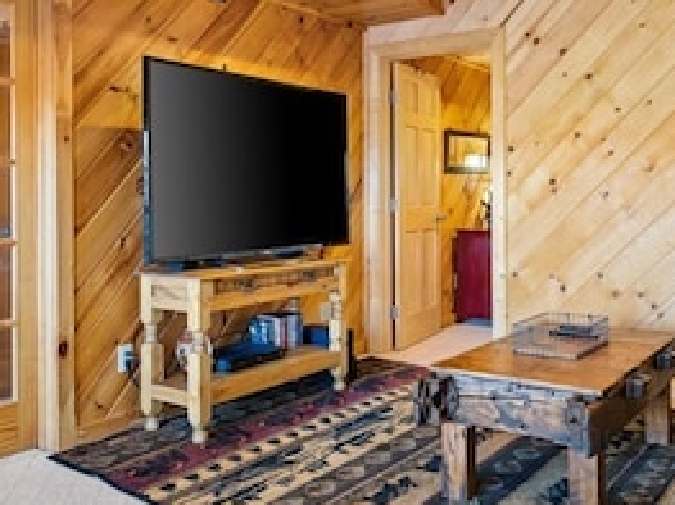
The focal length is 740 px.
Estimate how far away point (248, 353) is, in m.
3.801
